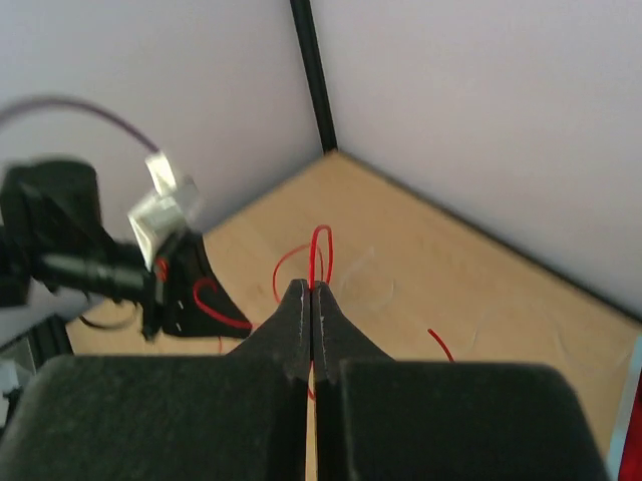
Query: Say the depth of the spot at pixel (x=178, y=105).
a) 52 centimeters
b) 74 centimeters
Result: b
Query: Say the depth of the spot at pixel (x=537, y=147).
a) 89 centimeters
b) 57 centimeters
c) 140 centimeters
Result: b
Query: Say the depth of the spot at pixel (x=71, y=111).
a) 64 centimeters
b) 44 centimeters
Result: a
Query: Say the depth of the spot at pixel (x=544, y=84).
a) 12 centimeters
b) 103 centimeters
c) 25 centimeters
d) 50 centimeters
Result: d
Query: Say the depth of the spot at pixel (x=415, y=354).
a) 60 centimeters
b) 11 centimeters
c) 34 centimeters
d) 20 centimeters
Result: a
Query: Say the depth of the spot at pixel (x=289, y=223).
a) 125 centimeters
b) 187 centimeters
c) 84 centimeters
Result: c
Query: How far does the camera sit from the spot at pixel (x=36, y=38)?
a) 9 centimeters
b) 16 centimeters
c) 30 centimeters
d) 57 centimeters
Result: d
